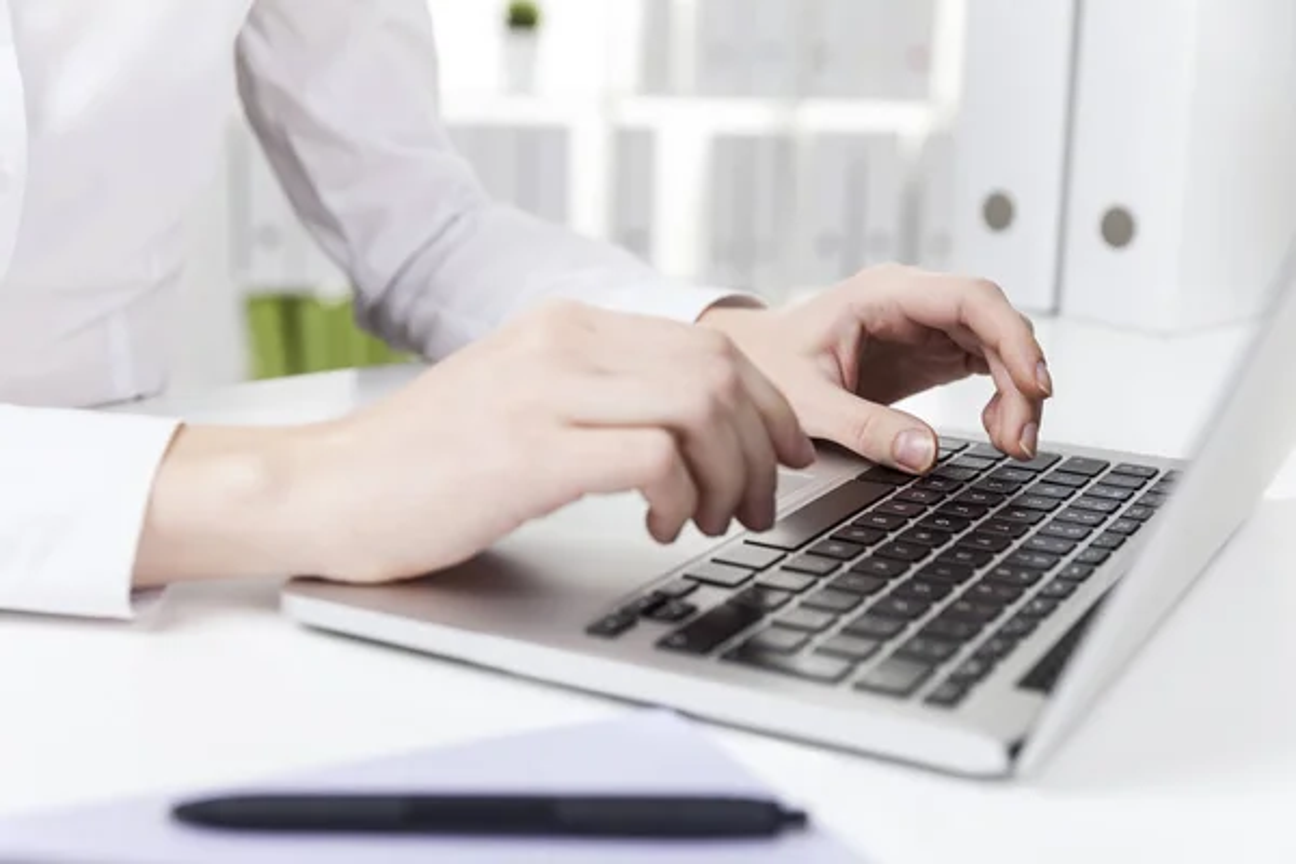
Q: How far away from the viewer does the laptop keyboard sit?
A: 78.3 cm
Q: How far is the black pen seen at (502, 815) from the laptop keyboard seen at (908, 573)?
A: 20.0 cm
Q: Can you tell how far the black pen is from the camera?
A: 62.6 cm
